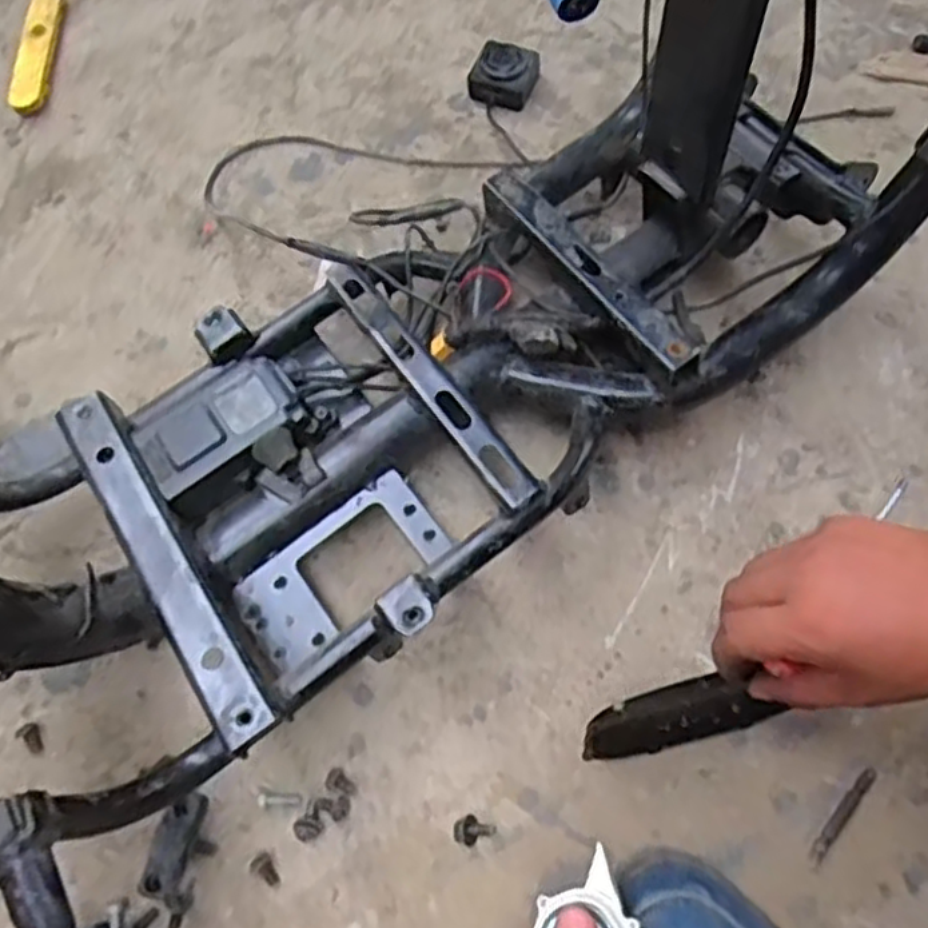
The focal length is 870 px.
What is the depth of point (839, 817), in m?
0.466
